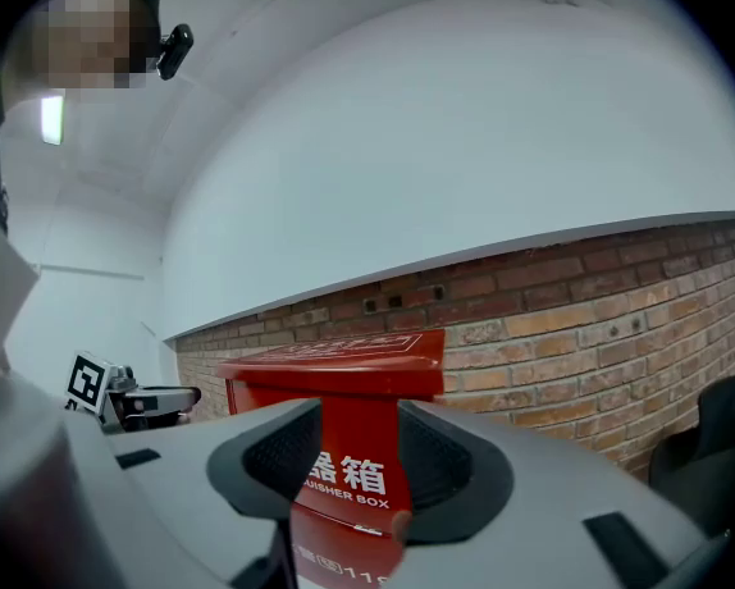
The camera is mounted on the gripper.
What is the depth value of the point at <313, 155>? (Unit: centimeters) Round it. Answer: 55
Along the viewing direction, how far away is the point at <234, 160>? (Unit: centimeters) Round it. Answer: 81
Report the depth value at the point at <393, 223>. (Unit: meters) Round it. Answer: 0.41
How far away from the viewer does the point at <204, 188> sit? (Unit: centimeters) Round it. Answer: 99
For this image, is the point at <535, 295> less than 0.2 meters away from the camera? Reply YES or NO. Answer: NO
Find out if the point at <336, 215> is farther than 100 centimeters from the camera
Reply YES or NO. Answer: NO
